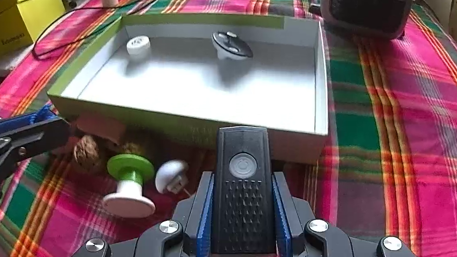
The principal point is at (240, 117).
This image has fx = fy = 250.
- What is the camera-relative position of the black remote, in cm, with the axes x right, y down, z forward?
= (0.2, 3.0, 10.6)
